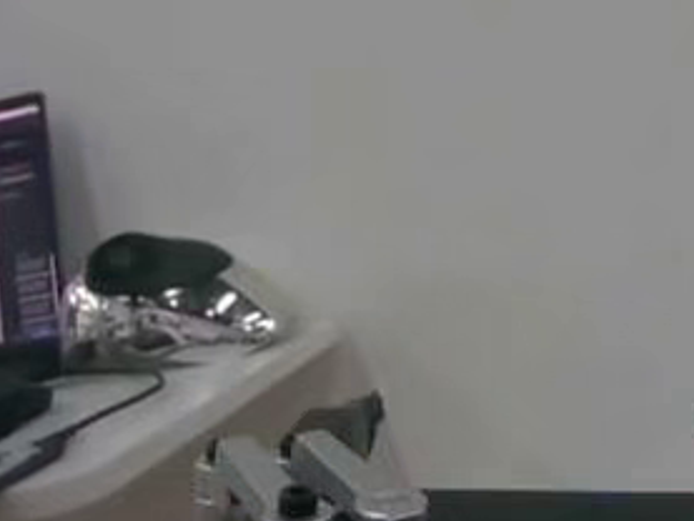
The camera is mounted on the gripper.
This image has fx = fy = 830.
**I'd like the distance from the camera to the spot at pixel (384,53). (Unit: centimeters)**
71.7 cm.

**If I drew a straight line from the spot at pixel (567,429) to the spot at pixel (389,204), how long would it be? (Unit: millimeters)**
250 mm.

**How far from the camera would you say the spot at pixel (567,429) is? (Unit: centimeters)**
70.1 cm.

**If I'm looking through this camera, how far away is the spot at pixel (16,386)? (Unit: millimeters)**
623 mm.

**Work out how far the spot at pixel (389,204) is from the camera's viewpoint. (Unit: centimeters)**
73.4 cm.

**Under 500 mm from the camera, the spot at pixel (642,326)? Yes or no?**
No.

